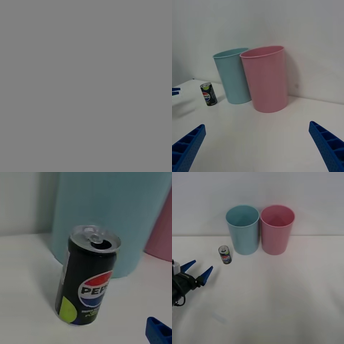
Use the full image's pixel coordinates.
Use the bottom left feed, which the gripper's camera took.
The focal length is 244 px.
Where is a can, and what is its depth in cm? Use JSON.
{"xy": [86, 275], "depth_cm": 23.0}
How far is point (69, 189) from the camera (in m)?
0.313
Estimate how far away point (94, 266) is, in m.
0.224
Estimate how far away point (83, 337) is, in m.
0.256
